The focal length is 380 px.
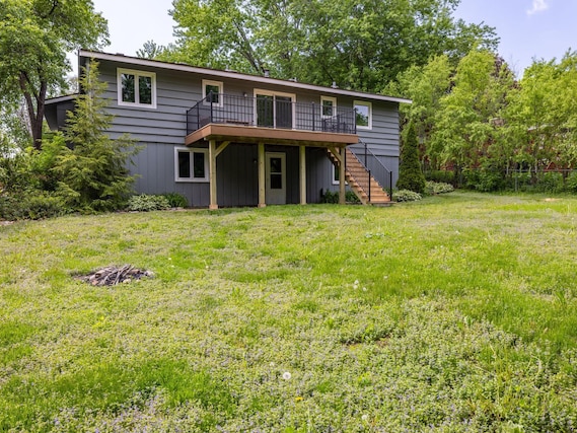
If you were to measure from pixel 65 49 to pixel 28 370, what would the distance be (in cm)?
2057

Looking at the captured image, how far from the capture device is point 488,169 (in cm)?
1997

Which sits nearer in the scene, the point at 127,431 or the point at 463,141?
the point at 127,431

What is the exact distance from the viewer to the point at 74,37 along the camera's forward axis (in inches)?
735

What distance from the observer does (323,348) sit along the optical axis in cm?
283

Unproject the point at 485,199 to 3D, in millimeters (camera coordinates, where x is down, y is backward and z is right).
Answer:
(-681, -15079, 7782)

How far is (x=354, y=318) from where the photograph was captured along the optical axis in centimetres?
330

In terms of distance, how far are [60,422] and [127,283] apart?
2.47 metres

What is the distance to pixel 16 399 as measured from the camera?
2269 mm

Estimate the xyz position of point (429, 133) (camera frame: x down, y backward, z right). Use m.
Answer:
(-4.74, -21.76, 8.03)

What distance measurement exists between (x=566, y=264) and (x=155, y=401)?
4.60 m

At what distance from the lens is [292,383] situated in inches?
94.0

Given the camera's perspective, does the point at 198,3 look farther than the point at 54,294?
Yes

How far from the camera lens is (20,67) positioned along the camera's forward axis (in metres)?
14.3

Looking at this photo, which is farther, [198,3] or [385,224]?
[198,3]

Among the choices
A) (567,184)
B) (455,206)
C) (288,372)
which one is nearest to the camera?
(288,372)

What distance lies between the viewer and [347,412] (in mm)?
2106

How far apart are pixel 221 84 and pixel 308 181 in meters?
5.11

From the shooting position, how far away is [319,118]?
604 inches

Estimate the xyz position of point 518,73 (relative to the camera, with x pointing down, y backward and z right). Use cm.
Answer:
(-914, -2436, 1472)

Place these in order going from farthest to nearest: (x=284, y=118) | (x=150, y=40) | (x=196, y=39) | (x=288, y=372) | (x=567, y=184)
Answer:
(x=150, y=40)
(x=196, y=39)
(x=567, y=184)
(x=284, y=118)
(x=288, y=372)

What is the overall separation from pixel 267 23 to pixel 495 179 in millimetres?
18613

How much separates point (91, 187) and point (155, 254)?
19.8ft
